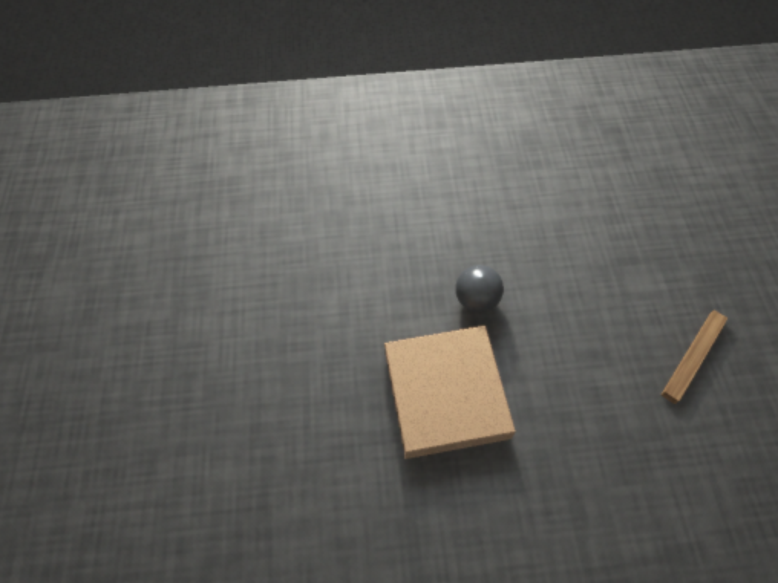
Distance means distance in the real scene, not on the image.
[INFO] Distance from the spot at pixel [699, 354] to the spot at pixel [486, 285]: 17.9cm
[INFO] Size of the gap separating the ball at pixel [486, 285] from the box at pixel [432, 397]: 1.4cm
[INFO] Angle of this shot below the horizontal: 61 deg
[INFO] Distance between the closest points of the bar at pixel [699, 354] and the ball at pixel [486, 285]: 14.3cm
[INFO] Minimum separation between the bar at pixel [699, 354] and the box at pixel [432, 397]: 12.5cm
